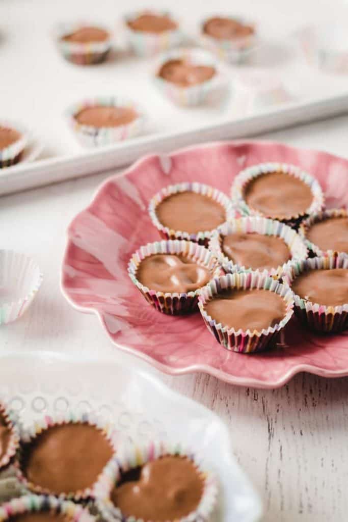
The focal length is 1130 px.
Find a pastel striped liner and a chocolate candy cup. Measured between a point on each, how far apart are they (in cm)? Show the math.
Pastel striped liner: at (67, 419), depth ≈ 46.5 cm
Chocolate candy cup: at (239, 335), depth ≈ 50.6 cm
Offset in the image plane ≈ 8.0 cm
Depth offset = 50.6 - 46.5 = 4.1 cm
Total distance = sqrt(offset in the image plane^2 + depth offset^2) = sqrt(8.0^2 + 4.1^2) = 9.0 cm
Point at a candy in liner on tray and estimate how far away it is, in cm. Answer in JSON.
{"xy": [68, 457], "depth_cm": 45.0}
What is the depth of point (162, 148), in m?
0.694
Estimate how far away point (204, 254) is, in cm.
57.0
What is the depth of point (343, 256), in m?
0.556
